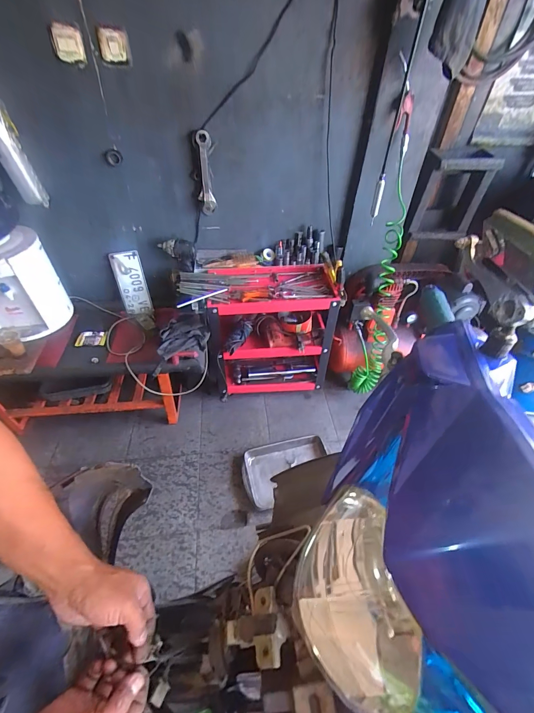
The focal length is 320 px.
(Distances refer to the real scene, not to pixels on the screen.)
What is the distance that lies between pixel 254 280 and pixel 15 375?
35.76 inches

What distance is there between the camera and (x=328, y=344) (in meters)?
1.29

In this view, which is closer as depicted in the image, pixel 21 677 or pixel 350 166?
pixel 21 677

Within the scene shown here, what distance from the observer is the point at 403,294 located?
1362mm

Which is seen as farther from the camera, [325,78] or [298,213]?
[298,213]

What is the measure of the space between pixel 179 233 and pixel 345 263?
0.70 m

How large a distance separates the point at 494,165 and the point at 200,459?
155.4 centimetres

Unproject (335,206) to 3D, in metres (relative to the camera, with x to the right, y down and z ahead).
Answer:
(0.278, -0.607, 1.286)

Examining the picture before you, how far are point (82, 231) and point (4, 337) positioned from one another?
1.635 ft

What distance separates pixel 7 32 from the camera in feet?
2.81

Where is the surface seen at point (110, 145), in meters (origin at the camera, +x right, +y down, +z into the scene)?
(-0.512, -0.688, 1.040)

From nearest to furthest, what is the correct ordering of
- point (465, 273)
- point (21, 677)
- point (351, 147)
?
point (21, 677) → point (351, 147) → point (465, 273)

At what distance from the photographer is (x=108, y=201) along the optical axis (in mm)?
1189

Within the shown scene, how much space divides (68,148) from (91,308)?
0.59m

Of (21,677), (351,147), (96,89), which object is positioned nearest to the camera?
(21,677)

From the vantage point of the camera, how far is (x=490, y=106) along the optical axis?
1.13 meters

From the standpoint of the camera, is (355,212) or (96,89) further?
(355,212)

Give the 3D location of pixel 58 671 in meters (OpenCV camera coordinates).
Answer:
(-0.290, 0.437, 0.442)

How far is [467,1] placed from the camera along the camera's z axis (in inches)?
29.53

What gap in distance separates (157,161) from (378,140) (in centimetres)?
77.2

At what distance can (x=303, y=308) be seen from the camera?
3.815ft

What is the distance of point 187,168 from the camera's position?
1092 millimetres

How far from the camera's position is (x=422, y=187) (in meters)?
1.20
